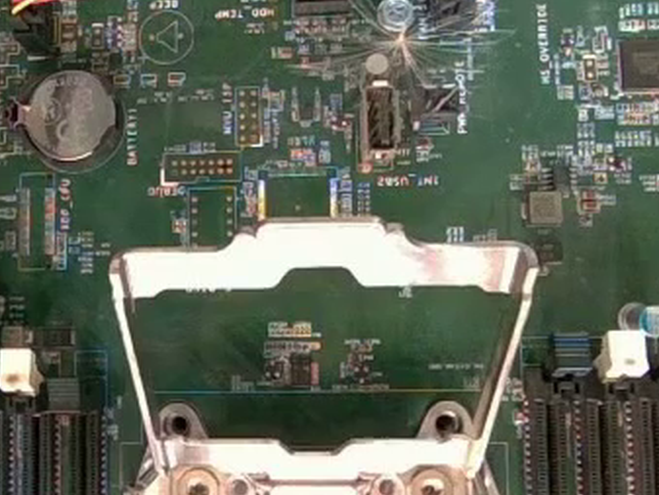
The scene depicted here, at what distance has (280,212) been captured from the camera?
0.17 meters

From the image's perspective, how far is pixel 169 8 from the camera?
172mm

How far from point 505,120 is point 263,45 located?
5.4 cm

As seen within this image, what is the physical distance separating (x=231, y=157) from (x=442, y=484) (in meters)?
0.08

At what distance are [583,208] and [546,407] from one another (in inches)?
1.65

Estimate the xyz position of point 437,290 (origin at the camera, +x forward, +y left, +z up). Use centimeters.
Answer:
(16.6, -2.2, -0.9)

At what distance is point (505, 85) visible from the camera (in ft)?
0.57

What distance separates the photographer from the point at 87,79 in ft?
0.54

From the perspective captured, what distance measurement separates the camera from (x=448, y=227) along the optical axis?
17.0 cm

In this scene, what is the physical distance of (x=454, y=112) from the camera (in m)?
0.17

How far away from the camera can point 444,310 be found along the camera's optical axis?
166 mm

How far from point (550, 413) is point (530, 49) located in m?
0.08

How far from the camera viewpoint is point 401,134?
17.0 cm

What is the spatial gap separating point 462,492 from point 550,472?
1.8cm

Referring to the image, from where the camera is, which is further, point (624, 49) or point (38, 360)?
point (624, 49)

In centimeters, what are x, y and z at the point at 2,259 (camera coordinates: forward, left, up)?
(16.3, 7.1, -0.2)

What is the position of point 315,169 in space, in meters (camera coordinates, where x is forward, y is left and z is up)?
(0.169, 0.003, 0.017)

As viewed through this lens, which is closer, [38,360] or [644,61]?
[38,360]

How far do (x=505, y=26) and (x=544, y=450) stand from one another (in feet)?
0.29

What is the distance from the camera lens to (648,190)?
17.2 cm
